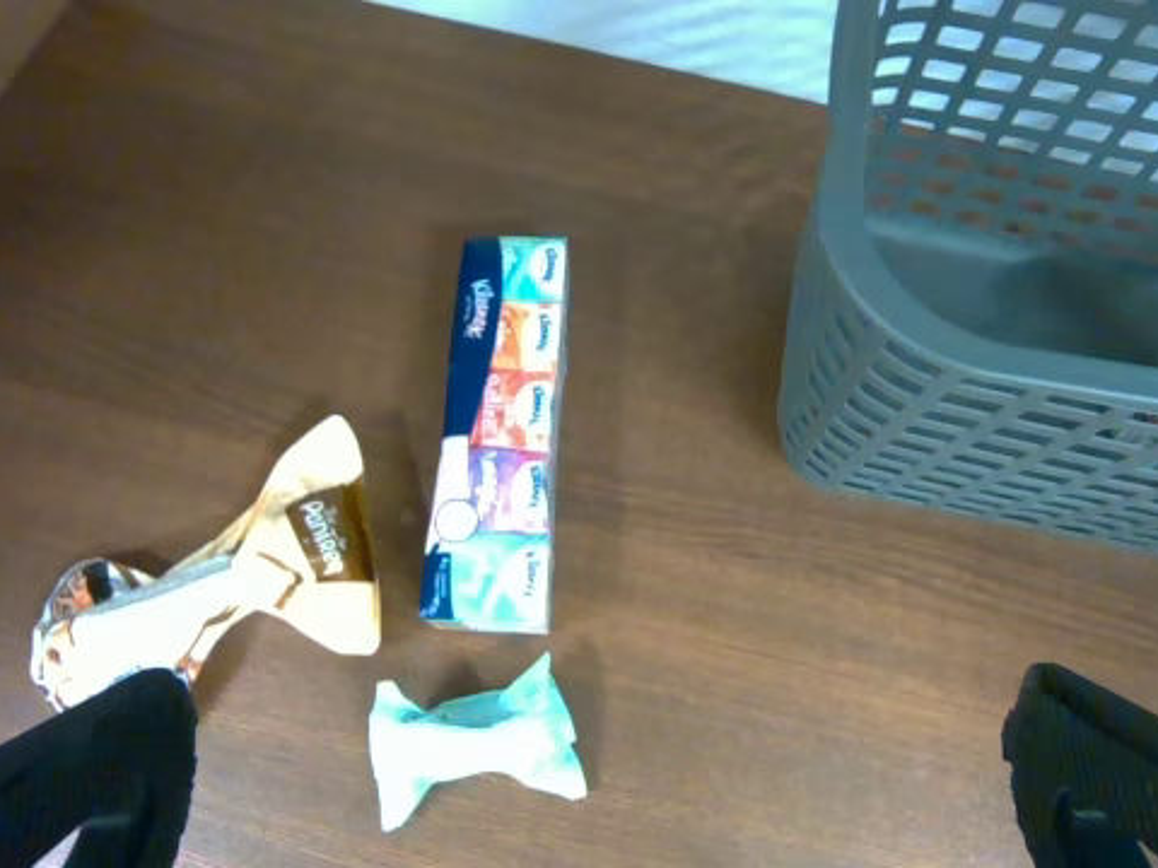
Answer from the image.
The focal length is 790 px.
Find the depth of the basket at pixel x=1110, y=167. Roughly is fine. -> 55 cm
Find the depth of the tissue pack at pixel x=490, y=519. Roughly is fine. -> 47 cm
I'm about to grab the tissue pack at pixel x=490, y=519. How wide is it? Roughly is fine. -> 7 cm
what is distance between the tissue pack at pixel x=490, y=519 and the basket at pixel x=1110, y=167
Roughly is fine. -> 49 cm
